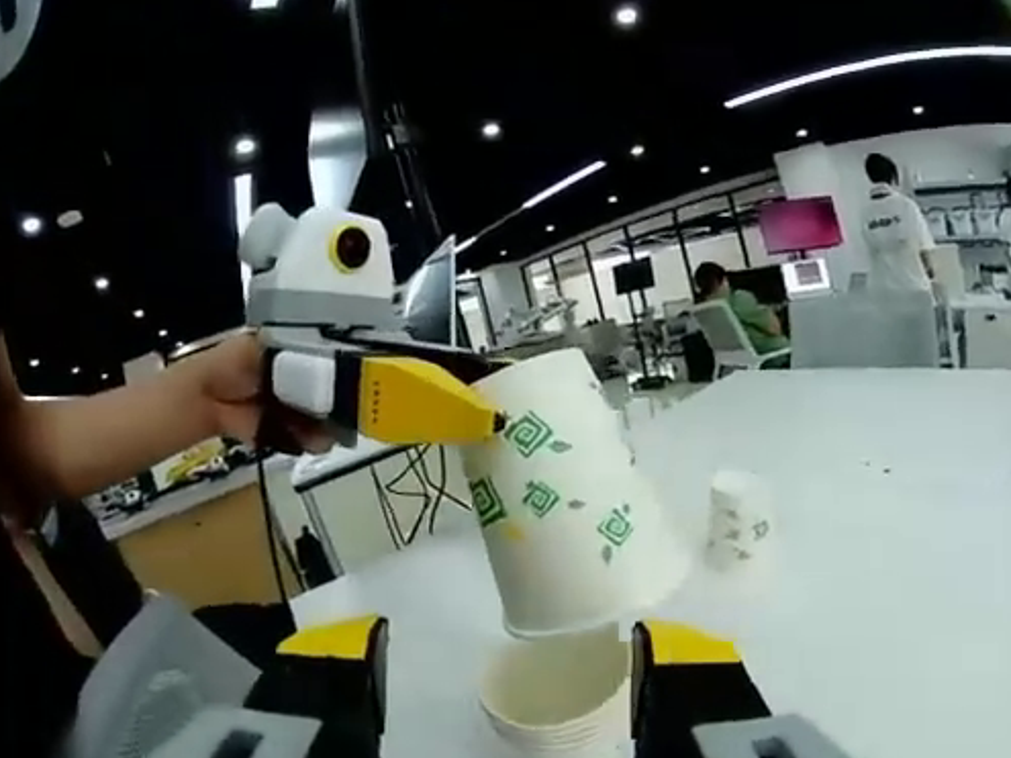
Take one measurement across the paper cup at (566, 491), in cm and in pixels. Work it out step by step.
Actual size ≈ 5.3 cm
Edges: (481, 520), (636, 468)
Size in pixels = √((636 - 481)² + (520 - 468)²) = 163 px
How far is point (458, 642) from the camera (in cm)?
34.7
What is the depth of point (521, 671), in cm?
18.2
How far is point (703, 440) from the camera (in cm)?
68.6
